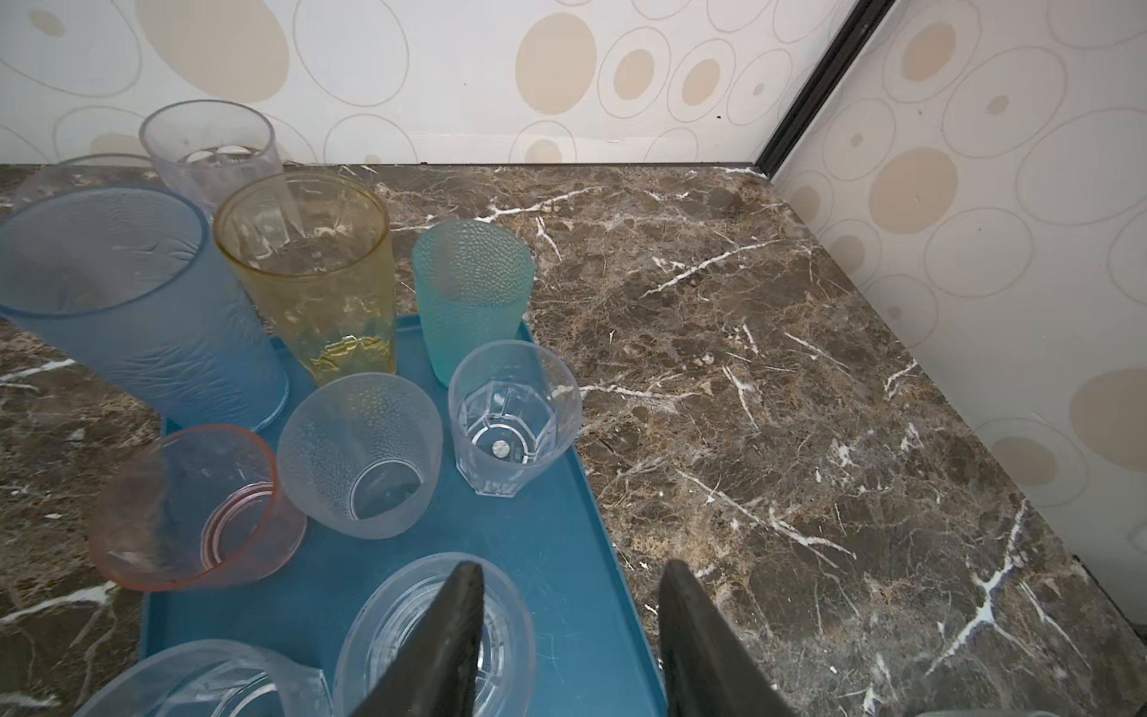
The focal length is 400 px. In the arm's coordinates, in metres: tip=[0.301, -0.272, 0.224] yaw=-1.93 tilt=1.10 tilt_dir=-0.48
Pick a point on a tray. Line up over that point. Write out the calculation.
Tray: at (539, 533)
Going straight down, the gripper lands at: (485, 642)
Offset right in the picture ~ 0.032 m
Offset up in the picture ~ 0.063 m
Picture right, in the arm's axes = (cos(yaw), sin(yaw)) = (cos(-1.93), sin(-1.93)) = (-0.352, -0.936)
Picture up, in the arm's axes = (-sin(yaw), cos(yaw)) = (0.936, -0.352)
Move = offset right * picture right + offset up * picture up = 0.032 * (-0.352, -0.936) + 0.063 * (0.936, -0.352) = (0.048, -0.052) m
Goal = tip + move = (0.301, -0.272) + (0.048, -0.052) = (0.349, -0.324) m
Length of the move = sqrt(0.048**2 + (-0.052)**2) = 0.071 m
Already lined up (within 0.02 m)? 0.071 >= 0.02, so no
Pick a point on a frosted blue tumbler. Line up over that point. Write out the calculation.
Frosted blue tumbler: at (117, 279)
Going straight down, the gripper lands at: (485, 642)
Offset right in the picture ~ -0.223 m
Offset up in the picture ~ 0.147 m
Picture right, in the arm's axes = (cos(yaw), sin(yaw)) = (cos(-1.93), sin(-1.93)) = (-0.352, -0.936)
Picture up, in the arm's axes = (-sin(yaw), cos(yaw)) = (0.936, -0.352)
Move = offset right * picture right + offset up * picture up = -0.223 * (-0.352, -0.936) + 0.147 * (0.936, -0.352) = (0.216, 0.157) m
Goal = tip + move = (0.301, -0.272) + (0.216, 0.157) = (0.517, -0.115) m
Length of the move = sqrt(0.216**2 + 0.157**2) = 0.267 m
Already lined up (within 0.02 m)? 0.267 >= 0.02, so no
